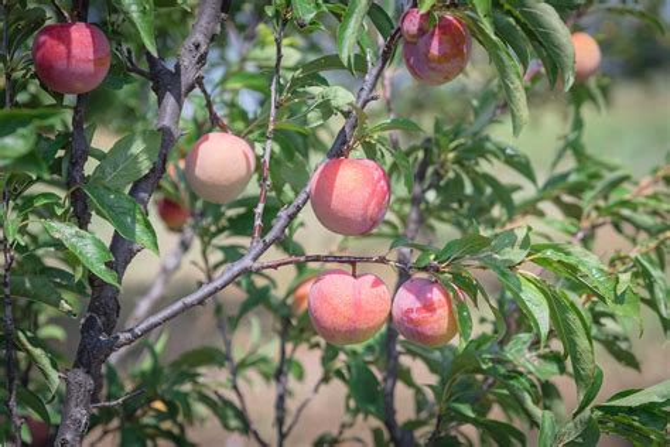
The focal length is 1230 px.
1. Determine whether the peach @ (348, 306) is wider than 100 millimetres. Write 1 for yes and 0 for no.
0
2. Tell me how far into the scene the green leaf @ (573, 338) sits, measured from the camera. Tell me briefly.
The green leaf @ (573, 338) lies at roughly 87.6 centimetres from the camera.
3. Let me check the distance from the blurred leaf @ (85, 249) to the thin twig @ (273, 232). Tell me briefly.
The 3D distance between the blurred leaf @ (85, 249) and the thin twig @ (273, 232) comes to 13.3 centimetres.
